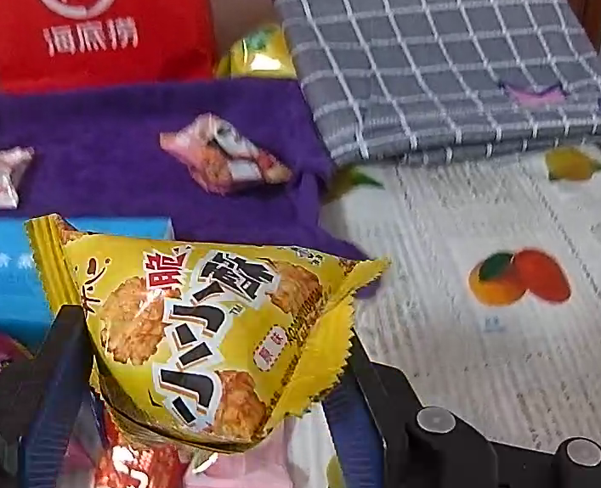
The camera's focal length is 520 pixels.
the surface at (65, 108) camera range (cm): 47.0
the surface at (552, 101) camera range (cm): 46.4
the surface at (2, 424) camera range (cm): 6.8
